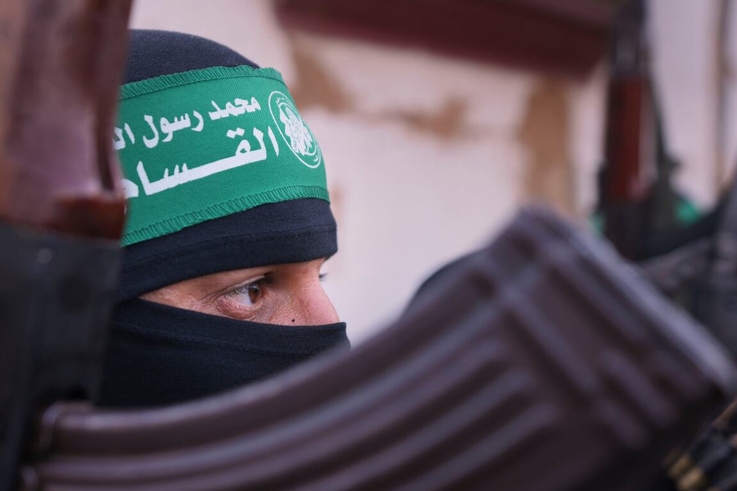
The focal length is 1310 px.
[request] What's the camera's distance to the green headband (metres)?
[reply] About 0.822 m.
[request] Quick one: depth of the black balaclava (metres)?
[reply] About 0.796 m.
